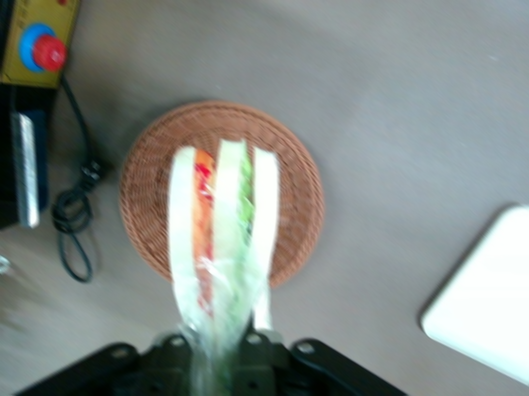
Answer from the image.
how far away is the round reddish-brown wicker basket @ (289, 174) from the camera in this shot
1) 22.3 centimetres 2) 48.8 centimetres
2
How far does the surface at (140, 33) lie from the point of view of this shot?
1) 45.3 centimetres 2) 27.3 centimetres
1
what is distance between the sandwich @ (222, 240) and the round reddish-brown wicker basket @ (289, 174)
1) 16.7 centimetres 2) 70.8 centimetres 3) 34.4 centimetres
3
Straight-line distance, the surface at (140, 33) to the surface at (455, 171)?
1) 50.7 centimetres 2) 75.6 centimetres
1
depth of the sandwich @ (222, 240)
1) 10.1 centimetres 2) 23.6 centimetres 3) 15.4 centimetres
3
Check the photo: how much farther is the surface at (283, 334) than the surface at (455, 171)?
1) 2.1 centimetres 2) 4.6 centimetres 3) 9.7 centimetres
3
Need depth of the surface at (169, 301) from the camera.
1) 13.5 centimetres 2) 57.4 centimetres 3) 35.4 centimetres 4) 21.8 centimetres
2
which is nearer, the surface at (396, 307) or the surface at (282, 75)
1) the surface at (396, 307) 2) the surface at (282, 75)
2
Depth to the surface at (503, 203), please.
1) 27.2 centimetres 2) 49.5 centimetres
2
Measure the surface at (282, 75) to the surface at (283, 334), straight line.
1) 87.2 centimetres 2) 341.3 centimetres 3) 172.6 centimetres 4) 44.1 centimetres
4
